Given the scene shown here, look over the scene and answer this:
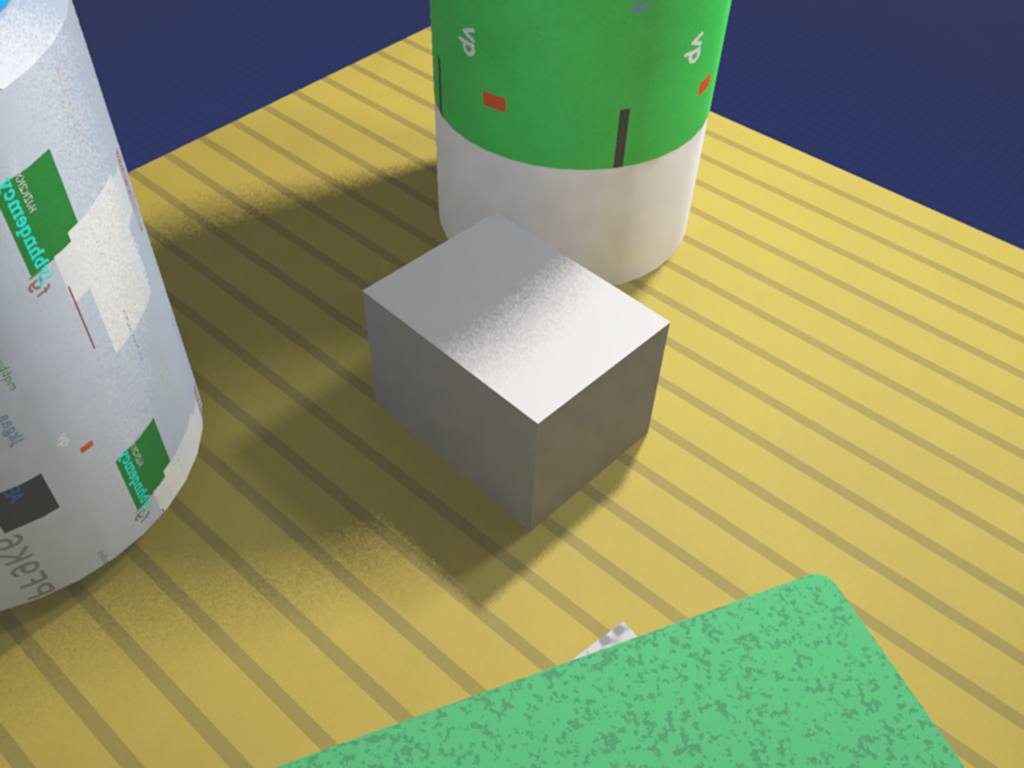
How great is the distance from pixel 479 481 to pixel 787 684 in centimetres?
8.5

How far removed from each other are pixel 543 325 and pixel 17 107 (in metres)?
0.106

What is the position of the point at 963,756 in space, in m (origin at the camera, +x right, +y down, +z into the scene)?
(0.085, 0.070, 0.179)

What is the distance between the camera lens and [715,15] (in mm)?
224

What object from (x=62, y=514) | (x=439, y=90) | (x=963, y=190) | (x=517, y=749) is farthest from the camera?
(x=963, y=190)

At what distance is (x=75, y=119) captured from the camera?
15.2 cm

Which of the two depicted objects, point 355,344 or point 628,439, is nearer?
point 628,439

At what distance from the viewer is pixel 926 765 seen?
0.485 ft

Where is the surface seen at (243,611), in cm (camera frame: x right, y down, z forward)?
(-5.5, 4.7, 19.6)

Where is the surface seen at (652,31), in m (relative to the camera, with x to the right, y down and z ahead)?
(0.032, -0.079, 0.213)

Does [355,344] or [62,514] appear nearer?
[62,514]

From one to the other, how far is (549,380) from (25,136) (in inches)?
3.99

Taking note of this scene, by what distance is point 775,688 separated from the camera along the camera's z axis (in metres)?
0.156

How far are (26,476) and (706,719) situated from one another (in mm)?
125

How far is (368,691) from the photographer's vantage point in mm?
185

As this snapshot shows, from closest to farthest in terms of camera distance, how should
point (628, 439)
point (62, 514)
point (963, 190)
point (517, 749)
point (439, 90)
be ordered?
point (517, 749), point (62, 514), point (628, 439), point (439, 90), point (963, 190)

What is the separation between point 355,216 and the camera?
287 mm

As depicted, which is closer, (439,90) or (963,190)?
(439,90)

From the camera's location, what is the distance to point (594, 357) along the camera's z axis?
0.645ft

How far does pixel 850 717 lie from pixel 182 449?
14.3 cm

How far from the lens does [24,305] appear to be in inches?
5.96

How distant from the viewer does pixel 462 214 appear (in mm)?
265

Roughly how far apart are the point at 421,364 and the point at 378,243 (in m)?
0.083
